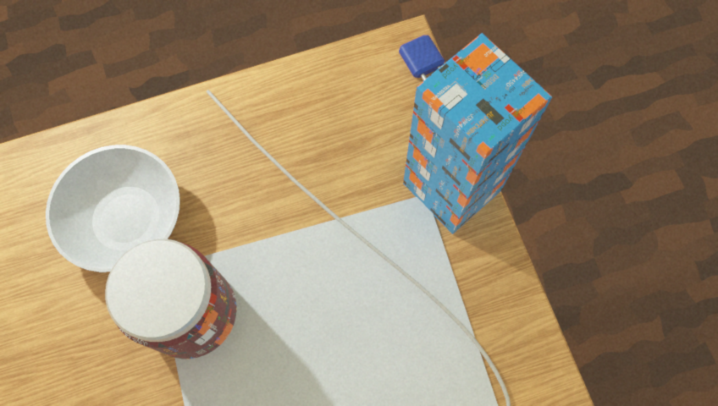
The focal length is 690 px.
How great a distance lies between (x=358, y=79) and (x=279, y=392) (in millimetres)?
319

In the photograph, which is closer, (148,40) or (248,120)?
(248,120)

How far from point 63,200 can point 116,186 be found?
0.165 feet

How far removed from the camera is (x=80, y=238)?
0.645 meters

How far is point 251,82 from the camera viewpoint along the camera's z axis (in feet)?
2.332

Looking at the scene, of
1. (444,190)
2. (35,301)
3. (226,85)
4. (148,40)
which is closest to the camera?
(444,190)

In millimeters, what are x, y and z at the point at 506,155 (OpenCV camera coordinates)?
(113, -37, 531)

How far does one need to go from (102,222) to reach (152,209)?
0.161 feet

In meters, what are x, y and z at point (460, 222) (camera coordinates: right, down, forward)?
(0.092, 0.017, 0.628)

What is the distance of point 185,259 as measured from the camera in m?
0.535

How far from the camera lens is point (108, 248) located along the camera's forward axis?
65.2cm

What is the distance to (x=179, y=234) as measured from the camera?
660 mm

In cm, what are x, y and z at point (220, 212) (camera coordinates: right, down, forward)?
(-13.3, 0.9, 66.6)

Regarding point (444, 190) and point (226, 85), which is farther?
point (226, 85)

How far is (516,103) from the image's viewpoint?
18.86 inches

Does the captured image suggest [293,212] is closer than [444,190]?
No

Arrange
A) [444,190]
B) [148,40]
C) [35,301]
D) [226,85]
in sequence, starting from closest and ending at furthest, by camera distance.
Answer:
[444,190] → [35,301] → [226,85] → [148,40]

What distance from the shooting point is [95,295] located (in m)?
0.642

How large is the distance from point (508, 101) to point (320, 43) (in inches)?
40.37

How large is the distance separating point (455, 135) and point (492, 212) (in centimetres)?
19.2

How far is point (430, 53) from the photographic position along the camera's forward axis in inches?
27.66

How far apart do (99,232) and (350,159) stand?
25.0 centimetres

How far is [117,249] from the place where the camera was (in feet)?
2.137
